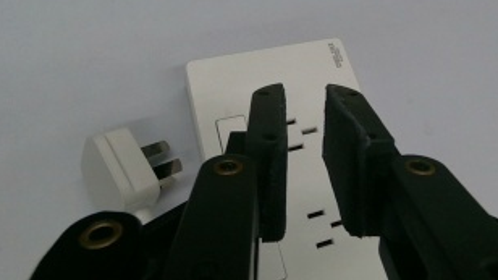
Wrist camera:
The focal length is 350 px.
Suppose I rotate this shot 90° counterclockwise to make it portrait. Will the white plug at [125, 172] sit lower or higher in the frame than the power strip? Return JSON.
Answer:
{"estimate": "lower"}
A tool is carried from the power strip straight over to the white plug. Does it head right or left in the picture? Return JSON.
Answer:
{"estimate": "left"}
